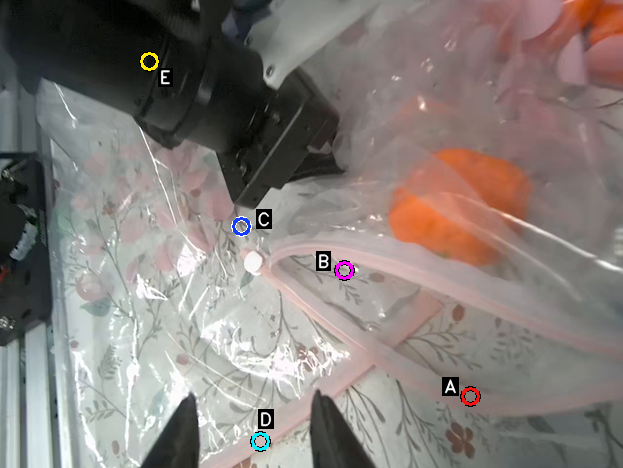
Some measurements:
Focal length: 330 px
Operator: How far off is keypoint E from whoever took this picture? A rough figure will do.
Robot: Roughly 5 inches.
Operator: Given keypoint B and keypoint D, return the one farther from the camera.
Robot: The farther one is keypoint B.
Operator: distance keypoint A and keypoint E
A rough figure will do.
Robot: Roughly 9 inches.
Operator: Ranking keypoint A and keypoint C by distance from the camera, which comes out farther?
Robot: Keypoint C is deeper.
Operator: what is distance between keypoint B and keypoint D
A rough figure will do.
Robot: About 4 inches.
